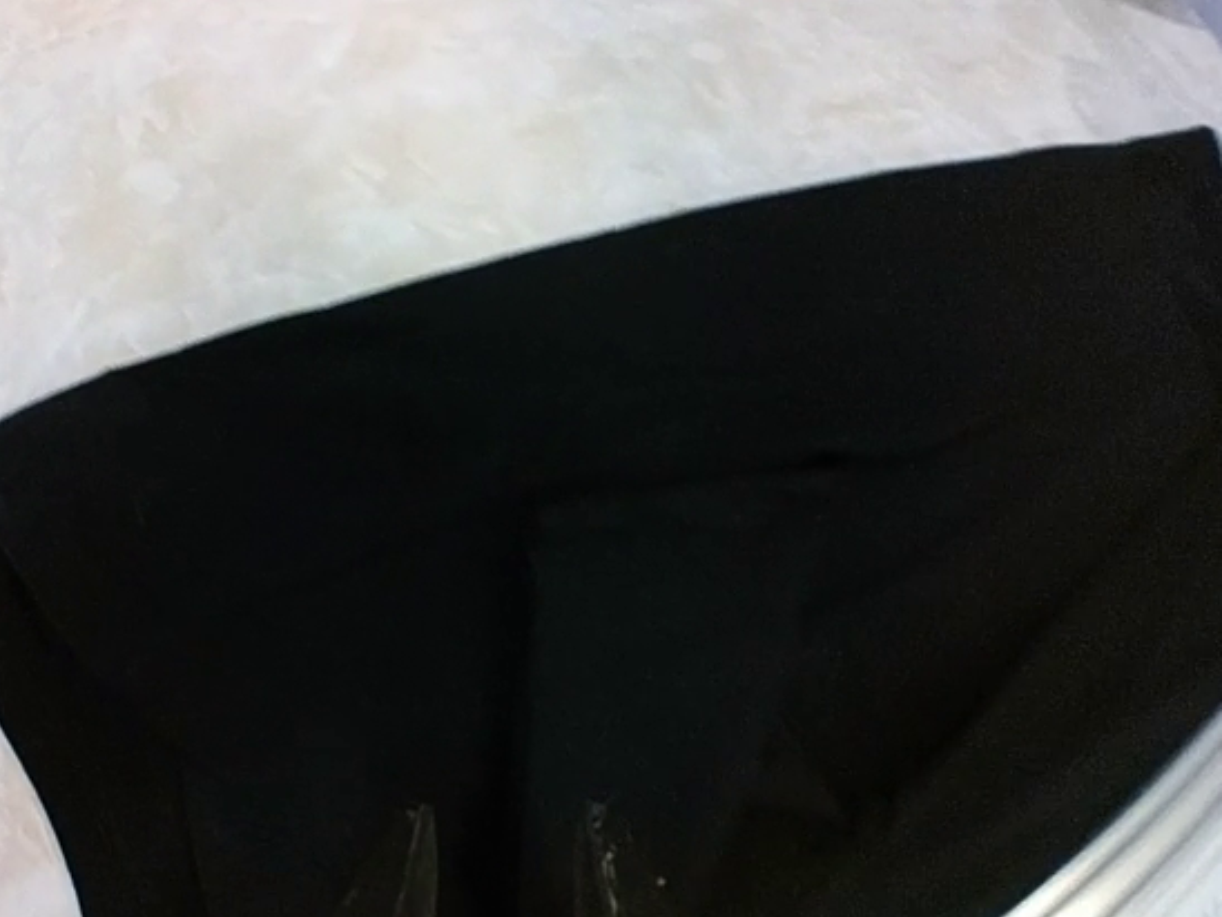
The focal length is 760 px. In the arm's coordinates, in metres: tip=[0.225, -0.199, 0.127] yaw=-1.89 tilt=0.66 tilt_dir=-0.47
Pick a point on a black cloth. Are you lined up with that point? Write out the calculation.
Black cloth: at (779, 529)
Where the gripper would land, going straight down: (457, 722)
Gap right in the image ~ 0.103 m
Gap up in the image ~ 0.058 m
Image right, in the arm's axes = (cos(yaw), sin(yaw)) = (cos(-1.89), sin(-1.89)) = (-0.314, -0.949)
Image up, in the arm's axes = (-sin(yaw), cos(yaw)) = (0.949, -0.314)
Move = gap right * image right + gap up * image up = 0.103 * (-0.314, -0.949) + 0.058 * (0.949, -0.314) = (0.023, -0.116) m
Goal = tip + move = (0.225, -0.199) + (0.023, -0.116) = (0.248, -0.315) m
Distance to move = sqrt(0.023**2 + (-0.116)**2) = 0.118 m
Lined up (within 0.02 m)? 0.118 >= 0.02, so no
